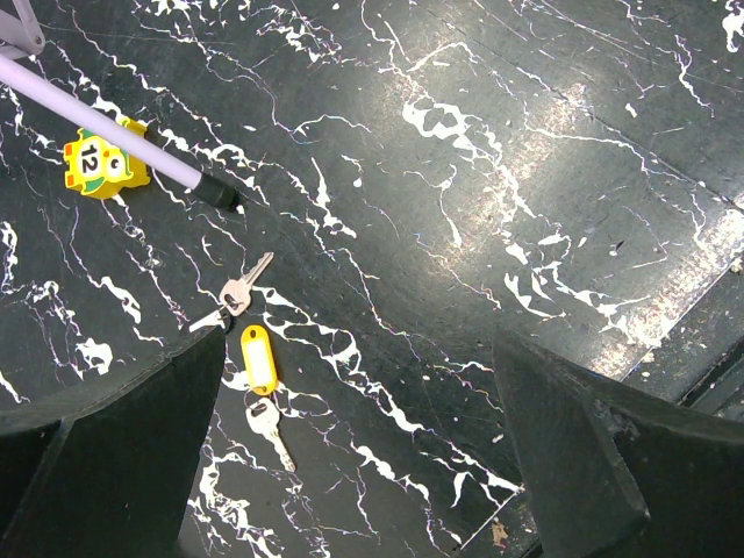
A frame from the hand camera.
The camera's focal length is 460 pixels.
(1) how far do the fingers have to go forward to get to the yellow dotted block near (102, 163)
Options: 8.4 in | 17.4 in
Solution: 8.4 in
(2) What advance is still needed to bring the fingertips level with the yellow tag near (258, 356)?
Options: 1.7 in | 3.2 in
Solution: 3.2 in
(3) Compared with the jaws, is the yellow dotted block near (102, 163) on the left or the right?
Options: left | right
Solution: left
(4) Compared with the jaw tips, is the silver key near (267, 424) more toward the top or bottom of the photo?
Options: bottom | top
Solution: bottom
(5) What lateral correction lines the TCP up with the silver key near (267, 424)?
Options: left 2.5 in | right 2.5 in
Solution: left 2.5 in
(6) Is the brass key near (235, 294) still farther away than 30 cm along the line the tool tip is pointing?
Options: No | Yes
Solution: No
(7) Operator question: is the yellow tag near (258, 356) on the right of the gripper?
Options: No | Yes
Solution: No
